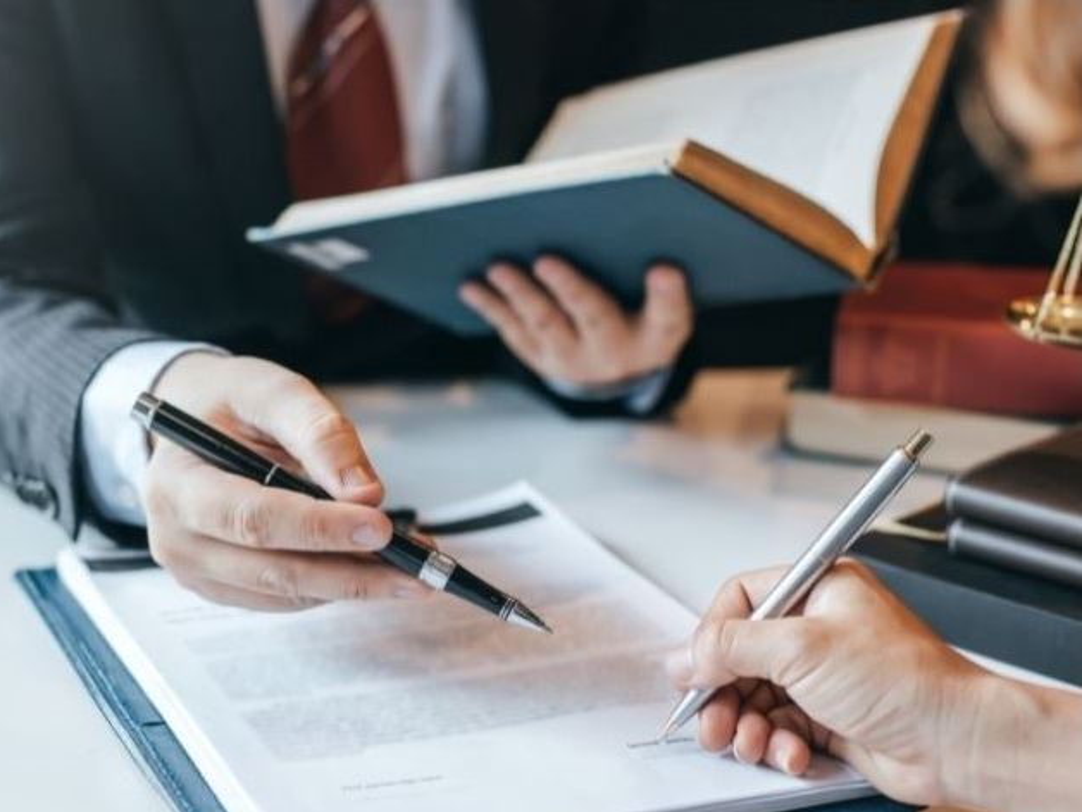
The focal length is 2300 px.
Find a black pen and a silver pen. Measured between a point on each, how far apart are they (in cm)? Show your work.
Black pen: pixel (283, 480), depth ≈ 71.4 cm
Silver pen: pixel (820, 555), depth ≈ 66.5 cm
Offset across the image ≈ 15.9 cm
Depth offset = 71.4 − 66.5 = 4.9 cm
Distance = √(offset across the image² + depth offset²) = √(15.9² + 4.9²) = 16.6 cm
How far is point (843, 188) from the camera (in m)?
0.85
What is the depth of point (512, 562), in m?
0.80
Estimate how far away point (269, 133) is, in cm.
103.3
